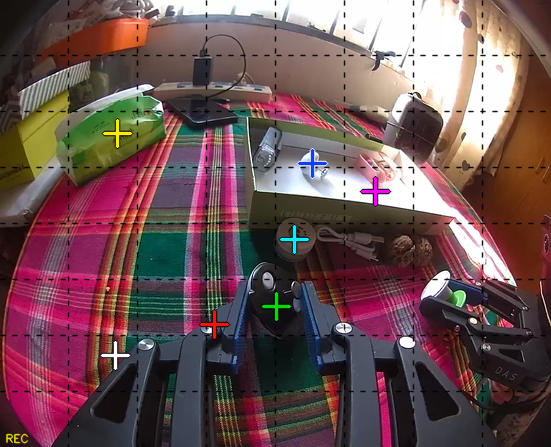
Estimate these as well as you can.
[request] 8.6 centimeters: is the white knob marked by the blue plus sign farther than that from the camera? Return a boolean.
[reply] True
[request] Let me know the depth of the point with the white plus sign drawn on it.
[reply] About 8.2 centimeters
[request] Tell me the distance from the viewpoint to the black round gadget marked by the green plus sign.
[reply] About 10.5 centimeters
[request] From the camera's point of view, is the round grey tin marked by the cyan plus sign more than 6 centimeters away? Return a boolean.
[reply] True
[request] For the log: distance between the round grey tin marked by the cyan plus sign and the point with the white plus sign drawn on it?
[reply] About 13.8 centimeters
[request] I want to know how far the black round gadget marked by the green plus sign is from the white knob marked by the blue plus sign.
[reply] About 15.5 centimeters
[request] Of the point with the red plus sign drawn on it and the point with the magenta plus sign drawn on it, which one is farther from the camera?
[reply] The point with the magenta plus sign drawn on it
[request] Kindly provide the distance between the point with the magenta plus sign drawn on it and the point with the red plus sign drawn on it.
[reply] About 23.7 centimeters
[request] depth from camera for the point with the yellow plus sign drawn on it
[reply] About 16.4 centimeters
